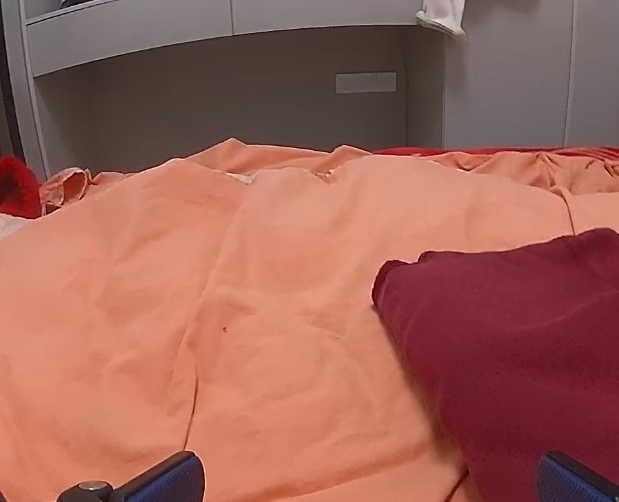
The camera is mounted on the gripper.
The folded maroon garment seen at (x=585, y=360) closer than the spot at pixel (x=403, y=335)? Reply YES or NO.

YES.

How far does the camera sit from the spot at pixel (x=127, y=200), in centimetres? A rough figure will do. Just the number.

60

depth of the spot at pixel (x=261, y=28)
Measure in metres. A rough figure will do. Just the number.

1.57

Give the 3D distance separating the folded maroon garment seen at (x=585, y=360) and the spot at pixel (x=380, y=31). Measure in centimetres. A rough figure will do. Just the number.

210

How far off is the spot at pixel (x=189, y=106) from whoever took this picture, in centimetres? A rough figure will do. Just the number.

214

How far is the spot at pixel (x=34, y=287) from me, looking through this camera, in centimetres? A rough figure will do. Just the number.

50

